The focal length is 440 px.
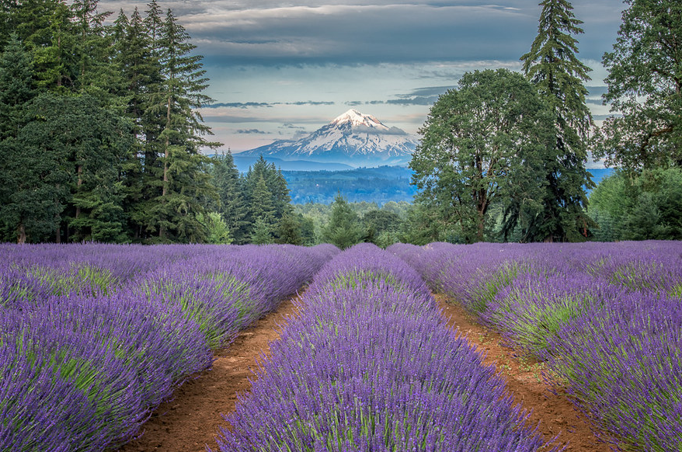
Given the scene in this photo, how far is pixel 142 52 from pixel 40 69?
20.3ft

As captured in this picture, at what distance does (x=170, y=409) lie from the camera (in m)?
3.13

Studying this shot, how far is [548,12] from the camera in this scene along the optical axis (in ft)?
78.1

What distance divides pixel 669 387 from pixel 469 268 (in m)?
4.93

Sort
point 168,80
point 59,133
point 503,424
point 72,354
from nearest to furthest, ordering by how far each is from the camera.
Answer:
1. point 503,424
2. point 72,354
3. point 59,133
4. point 168,80

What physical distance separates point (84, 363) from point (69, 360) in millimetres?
73

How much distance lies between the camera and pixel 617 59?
18.5 metres

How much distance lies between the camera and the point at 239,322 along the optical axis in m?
4.97

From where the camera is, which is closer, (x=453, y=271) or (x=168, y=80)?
(x=453, y=271)

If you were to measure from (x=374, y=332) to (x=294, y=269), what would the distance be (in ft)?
19.6

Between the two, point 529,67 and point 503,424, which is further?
point 529,67

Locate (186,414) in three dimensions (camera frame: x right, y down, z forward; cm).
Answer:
(-110, 133, 308)

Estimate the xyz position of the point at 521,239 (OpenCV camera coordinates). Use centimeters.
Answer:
(1032, 77, 2496)

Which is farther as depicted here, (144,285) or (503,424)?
(144,285)

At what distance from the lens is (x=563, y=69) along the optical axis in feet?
79.0

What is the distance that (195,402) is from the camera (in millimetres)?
3286

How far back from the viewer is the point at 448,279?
24.4ft

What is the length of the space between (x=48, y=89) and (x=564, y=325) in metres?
29.9

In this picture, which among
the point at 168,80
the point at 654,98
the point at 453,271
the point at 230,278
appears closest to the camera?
the point at 230,278

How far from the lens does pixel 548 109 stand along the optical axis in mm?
21263

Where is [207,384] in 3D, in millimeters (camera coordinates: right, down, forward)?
(-1119, 1334, 3663)

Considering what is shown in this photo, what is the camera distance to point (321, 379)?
6.35 ft

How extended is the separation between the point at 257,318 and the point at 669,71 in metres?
20.1
